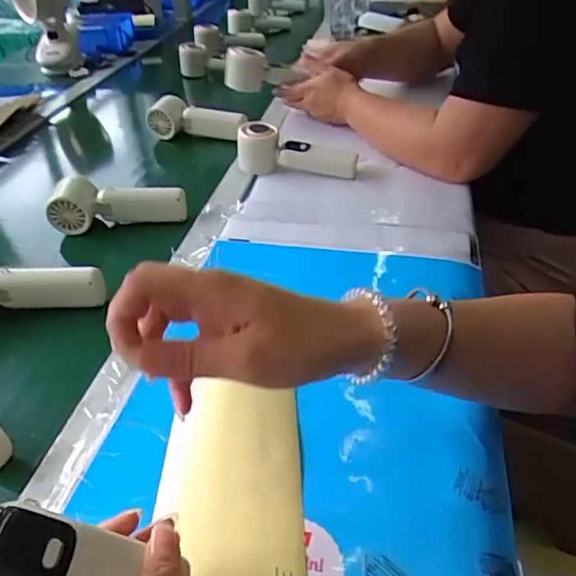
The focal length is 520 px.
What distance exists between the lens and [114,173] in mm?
1444

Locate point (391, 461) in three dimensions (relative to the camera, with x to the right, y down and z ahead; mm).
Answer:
(73, 122, 365)

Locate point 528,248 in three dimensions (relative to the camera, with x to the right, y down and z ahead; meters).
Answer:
(0.370, -0.061, 0.812)

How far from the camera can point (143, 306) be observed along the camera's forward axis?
0.820 feet

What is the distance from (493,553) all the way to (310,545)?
11.3 centimetres

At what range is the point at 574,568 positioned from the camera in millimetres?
865

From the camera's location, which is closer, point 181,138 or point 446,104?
point 446,104

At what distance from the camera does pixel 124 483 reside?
366 millimetres

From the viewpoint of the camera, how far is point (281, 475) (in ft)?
1.169

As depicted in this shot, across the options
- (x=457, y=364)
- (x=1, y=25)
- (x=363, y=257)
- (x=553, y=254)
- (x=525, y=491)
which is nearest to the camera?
(x=457, y=364)

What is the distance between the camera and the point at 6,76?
48.87 inches

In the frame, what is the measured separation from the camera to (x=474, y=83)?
79.7 cm

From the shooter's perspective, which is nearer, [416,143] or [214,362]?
[214,362]

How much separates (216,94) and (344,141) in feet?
1.974

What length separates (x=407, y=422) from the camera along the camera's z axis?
0.383 m

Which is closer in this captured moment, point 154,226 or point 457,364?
point 457,364

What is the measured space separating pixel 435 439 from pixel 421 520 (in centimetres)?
6.3

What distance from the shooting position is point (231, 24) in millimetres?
1428

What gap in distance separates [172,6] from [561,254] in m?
1.346

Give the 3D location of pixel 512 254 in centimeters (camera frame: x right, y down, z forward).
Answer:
(34.5, -5.2, 81.0)

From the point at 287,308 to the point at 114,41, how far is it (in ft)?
4.163

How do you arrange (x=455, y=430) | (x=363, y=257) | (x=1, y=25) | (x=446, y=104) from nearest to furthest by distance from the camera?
(x=455, y=430), (x=363, y=257), (x=446, y=104), (x=1, y=25)

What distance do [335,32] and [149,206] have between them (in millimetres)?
1147
